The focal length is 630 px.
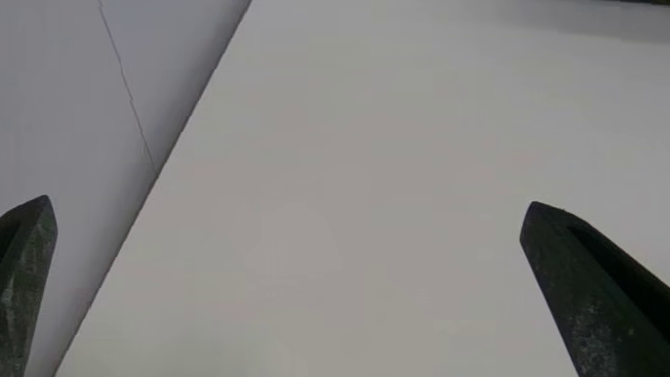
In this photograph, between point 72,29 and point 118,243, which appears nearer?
point 72,29

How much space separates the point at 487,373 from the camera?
340mm

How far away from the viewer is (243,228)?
0.403 m

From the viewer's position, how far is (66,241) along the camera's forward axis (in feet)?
1.174

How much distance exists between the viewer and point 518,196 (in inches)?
16.54

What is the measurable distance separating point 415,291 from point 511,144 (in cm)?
13.8

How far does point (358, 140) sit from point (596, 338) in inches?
14.06

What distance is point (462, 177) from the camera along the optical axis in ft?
1.412

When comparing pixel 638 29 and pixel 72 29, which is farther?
pixel 638 29

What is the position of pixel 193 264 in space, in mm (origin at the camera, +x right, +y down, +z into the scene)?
(-89, 47, 384)

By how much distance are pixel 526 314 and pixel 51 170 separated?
0.277 m

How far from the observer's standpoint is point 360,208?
41.3 cm

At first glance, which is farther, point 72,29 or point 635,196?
point 635,196

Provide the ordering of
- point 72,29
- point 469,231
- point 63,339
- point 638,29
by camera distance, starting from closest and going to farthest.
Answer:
point 72,29 → point 63,339 → point 469,231 → point 638,29

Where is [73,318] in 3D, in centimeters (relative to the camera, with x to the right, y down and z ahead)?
(-16.3, 8.1, 37.1)

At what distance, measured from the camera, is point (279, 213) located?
41.1 centimetres

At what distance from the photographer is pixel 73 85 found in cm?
34.0

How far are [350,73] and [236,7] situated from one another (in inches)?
5.40

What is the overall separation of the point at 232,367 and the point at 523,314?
0.164 metres

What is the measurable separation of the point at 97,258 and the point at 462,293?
0.228 meters

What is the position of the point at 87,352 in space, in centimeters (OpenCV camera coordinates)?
(-14.3, 9.5, 34.3)

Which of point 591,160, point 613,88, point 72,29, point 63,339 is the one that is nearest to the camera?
point 72,29

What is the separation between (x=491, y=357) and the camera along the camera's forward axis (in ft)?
1.135
